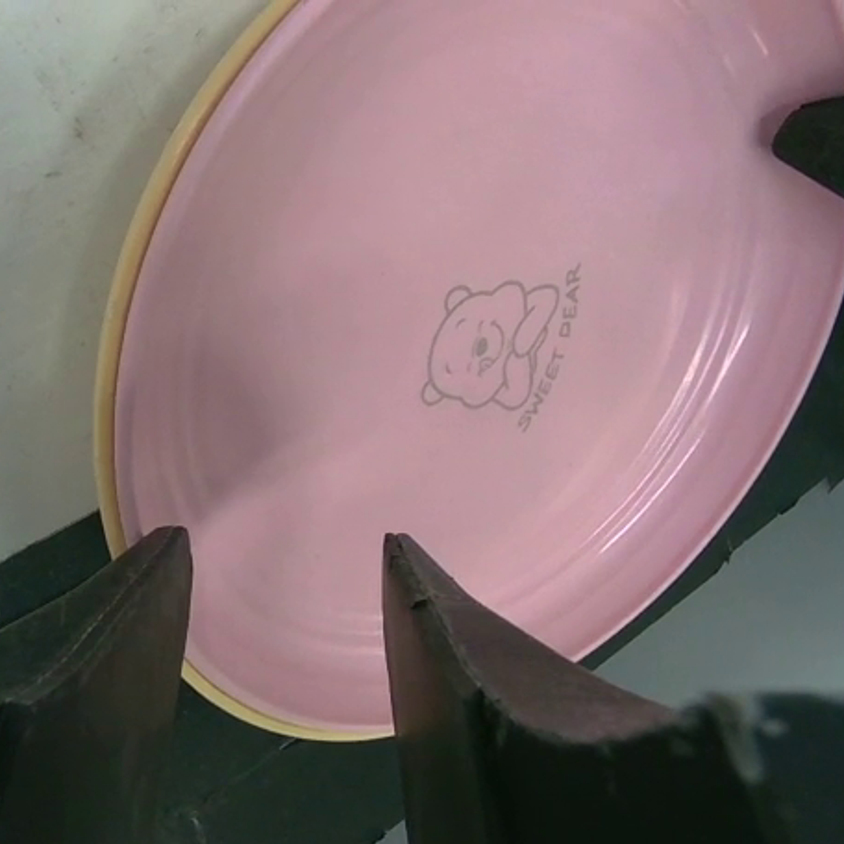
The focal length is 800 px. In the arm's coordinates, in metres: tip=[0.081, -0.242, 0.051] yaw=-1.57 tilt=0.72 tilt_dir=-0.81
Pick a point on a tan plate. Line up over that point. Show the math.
Tan plate: at (232, 60)
Spot straight below the gripper: (220, 488)
Gap right in the picture ≈ -0.001 m
Gap up in the picture ≈ 0.081 m
Picture right, in the arm's axes = (cos(yaw), sin(yaw)) = (cos(-1.57), sin(-1.57)) = (0.001, -1.000)
Picture up, in the arm's axes = (-sin(yaw), cos(yaw)) = (1.000, 0.001)
Move = gap right × picture right + gap up × picture up = -0.001 × (0.001, -1.000) + 0.081 × (1.000, 0.001) = (0.081, 0.001) m
Target = tip + move = (0.081, -0.242) + (0.081, 0.001) = (0.162, -0.241) m
Length of the move = √(0.081² + 0.001²) = 0.081 m
Lined up before moving (within 0.02 m)? 0.081 ≥ 0.02, so no
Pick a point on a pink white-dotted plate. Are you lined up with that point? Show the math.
Pink white-dotted plate: at (487, 263)
Spot straight below the gripper: (220, 488)
Gap right in the picture ≈ 0.070 m
Gap up in the picture ≈ 0.041 m
Picture right, in the arm's axes = (cos(yaw), sin(yaw)) = (cos(-1.57), sin(-1.57)) = (0.001, -1.000)
Picture up, in the arm's axes = (-sin(yaw), cos(yaw)) = (1.000, 0.001)
Move = gap right × picture right + gap up × picture up = 0.070 × (0.001, -1.000) + 0.041 × (1.000, 0.001) = (0.041, -0.070) m
Target = tip + move = (0.081, -0.242) + (0.041, -0.070) = (0.122, -0.312) m
Length of the move = √(0.041² + (-0.070)²) = 0.081 m
Lined up (within 0.02 m)? 0.081 ≥ 0.02, so no
